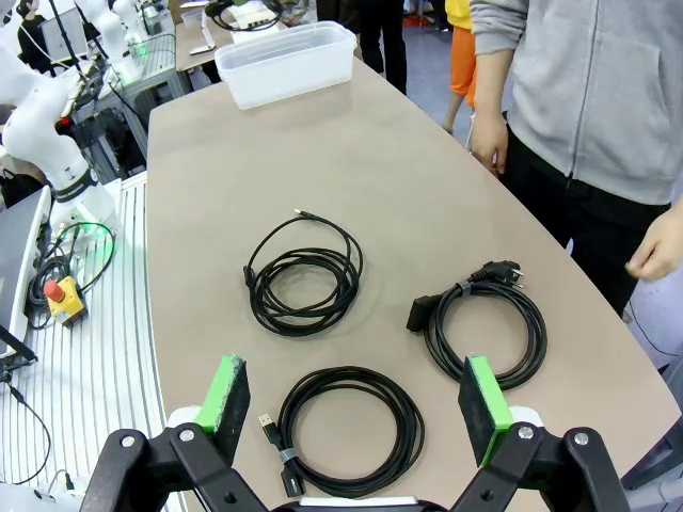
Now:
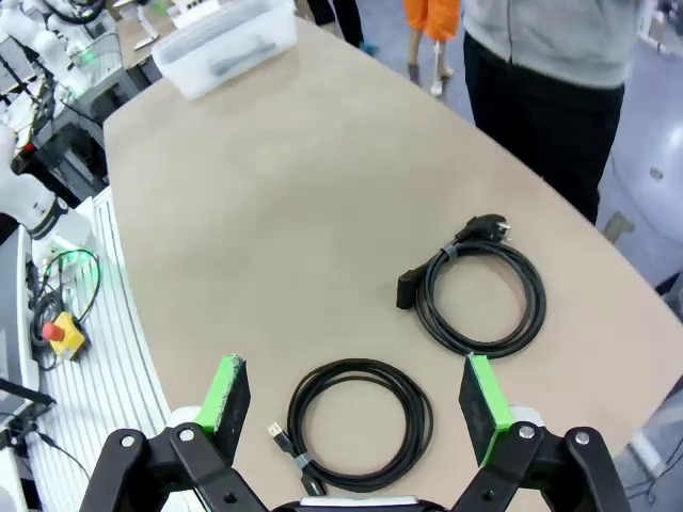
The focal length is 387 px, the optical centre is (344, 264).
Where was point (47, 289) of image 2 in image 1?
[57, 252]
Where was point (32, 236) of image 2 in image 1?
[56, 197]
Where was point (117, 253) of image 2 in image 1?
[136, 236]
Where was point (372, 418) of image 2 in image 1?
[364, 428]
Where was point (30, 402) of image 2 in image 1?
[12, 352]
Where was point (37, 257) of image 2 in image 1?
[55, 220]
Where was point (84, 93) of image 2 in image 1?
[133, 83]
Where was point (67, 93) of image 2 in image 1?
[117, 78]
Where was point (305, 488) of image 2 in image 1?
[284, 483]
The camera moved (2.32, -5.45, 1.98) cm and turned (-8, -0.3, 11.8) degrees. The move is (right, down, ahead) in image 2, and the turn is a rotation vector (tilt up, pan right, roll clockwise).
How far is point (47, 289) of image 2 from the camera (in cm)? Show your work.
Match in image 1: (57, 252)
Lens distortion: too large to triangulate
Depth by eye ≈ 80.1 cm
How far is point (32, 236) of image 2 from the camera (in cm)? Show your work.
Match in image 1: (56, 197)
Lens distortion: too large to triangulate
Depth by eye ≈ 73.9 cm
